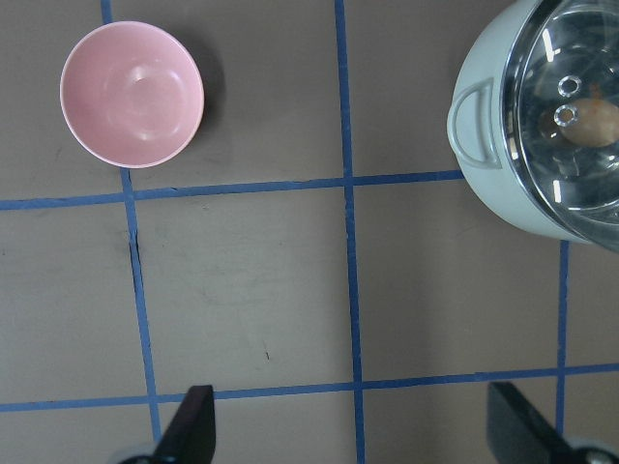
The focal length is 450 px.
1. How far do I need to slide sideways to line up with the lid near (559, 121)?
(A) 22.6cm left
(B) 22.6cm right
B
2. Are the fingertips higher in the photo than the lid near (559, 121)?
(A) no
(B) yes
A
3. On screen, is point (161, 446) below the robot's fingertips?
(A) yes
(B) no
A
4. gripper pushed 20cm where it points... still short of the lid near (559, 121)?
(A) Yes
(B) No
A
